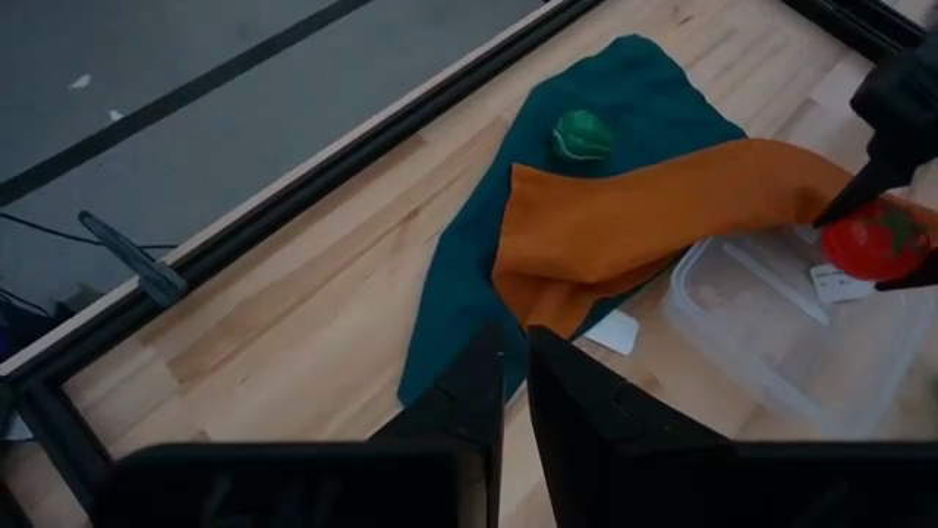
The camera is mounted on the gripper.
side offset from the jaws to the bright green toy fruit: right: 0.089 metres
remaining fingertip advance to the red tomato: 0.198 metres
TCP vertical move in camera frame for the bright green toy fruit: up
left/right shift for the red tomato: right: 0.253 metres
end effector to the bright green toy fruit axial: 0.355 metres
